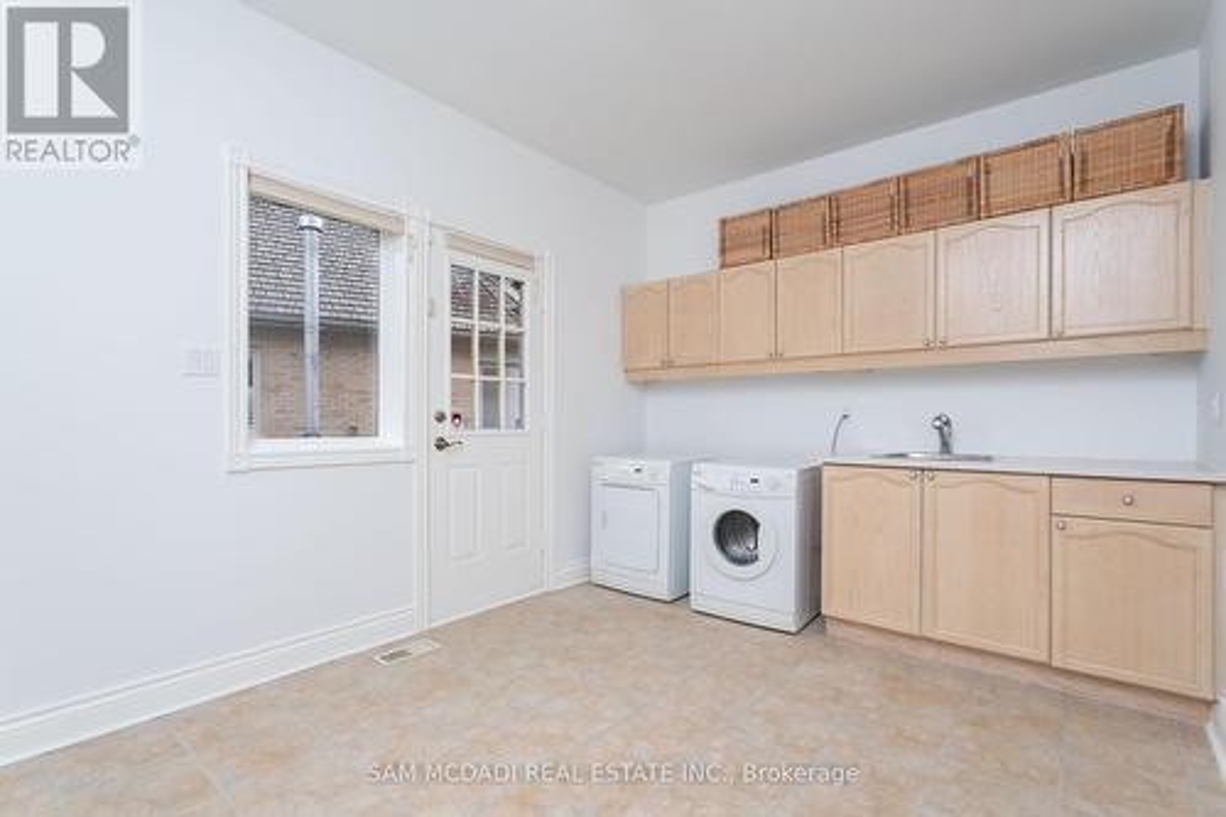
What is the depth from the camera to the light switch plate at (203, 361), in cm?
212.9
